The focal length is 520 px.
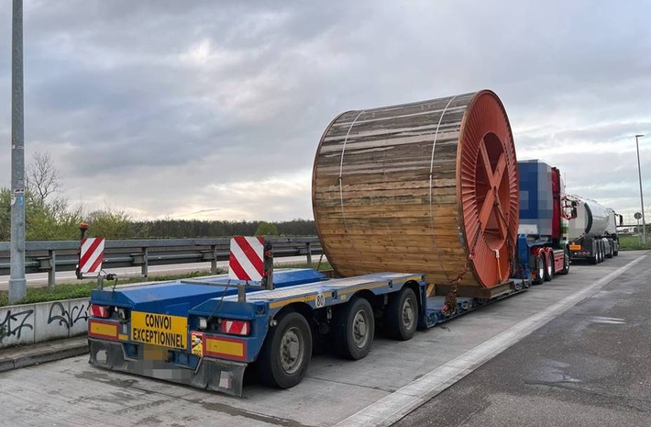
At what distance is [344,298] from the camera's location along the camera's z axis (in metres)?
6.45

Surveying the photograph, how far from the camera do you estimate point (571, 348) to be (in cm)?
730

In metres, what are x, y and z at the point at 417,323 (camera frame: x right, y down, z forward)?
(1.52, 1.81, 8.49)

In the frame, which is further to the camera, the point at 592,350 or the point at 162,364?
the point at 592,350

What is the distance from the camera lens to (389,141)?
966 cm

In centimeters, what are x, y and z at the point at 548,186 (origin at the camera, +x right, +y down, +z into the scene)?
(726, -86, 1675)

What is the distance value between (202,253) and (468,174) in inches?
296

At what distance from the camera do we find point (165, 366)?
5.73 metres

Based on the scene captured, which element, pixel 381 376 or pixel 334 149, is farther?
pixel 334 149

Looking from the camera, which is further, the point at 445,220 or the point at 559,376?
the point at 445,220

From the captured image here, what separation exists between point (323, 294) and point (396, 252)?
3.94m

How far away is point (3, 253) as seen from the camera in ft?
41.0

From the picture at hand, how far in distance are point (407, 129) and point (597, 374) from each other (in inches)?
206

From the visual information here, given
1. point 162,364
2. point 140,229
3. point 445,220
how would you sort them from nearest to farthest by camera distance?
1. point 162,364
2. point 445,220
3. point 140,229

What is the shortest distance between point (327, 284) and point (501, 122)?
6.71 meters

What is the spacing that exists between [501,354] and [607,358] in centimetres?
133

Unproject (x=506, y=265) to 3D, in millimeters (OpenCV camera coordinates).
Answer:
(4159, 1200, 11828)

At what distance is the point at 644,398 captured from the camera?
5.10m

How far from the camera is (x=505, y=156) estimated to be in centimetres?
1202

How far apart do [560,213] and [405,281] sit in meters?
12.7

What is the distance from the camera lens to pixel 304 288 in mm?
6359

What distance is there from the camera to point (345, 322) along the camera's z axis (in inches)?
259

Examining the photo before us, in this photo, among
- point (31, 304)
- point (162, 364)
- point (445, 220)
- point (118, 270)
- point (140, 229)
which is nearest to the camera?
point (162, 364)
